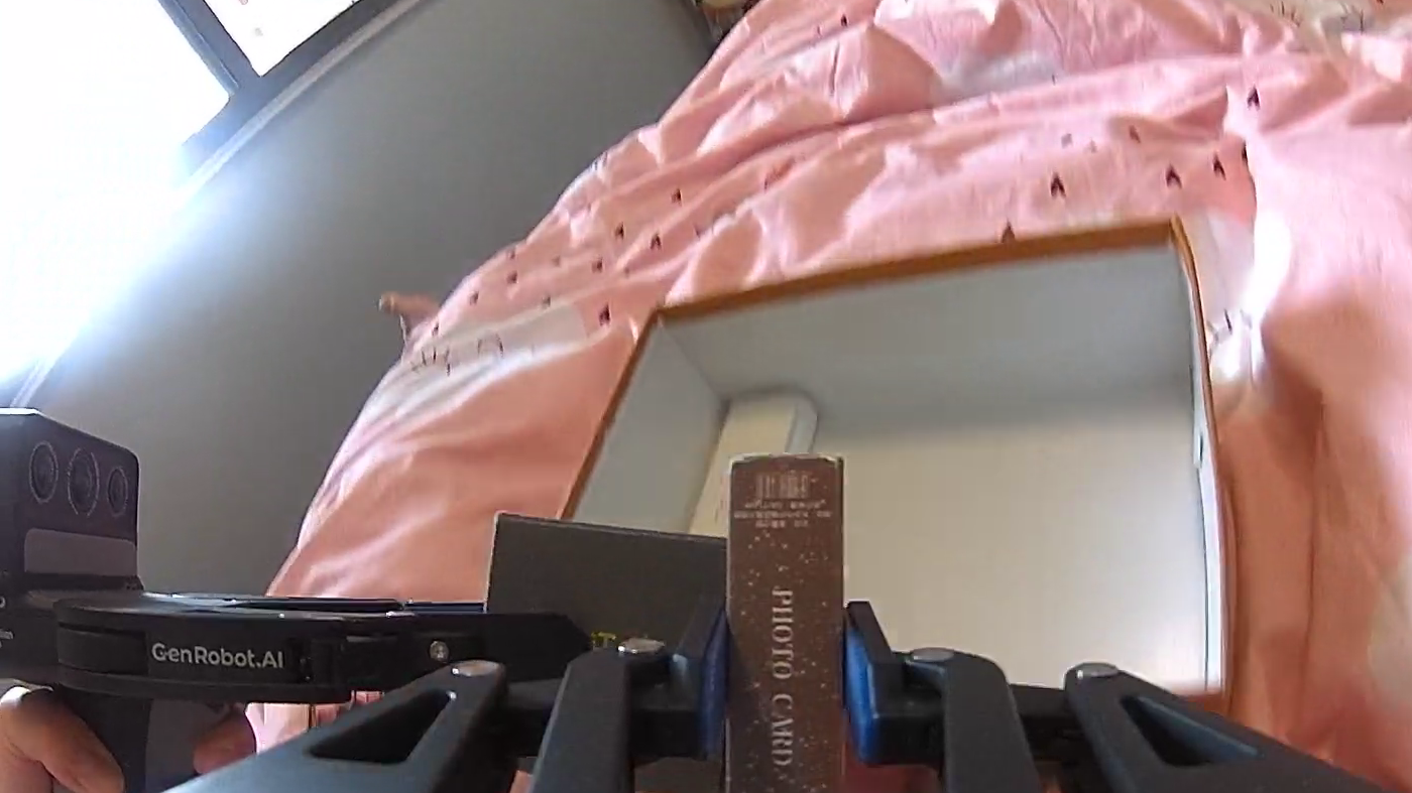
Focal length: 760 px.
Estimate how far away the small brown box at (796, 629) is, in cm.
12.2
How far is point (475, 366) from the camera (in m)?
0.597
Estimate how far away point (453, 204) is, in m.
1.493
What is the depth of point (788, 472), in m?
0.126
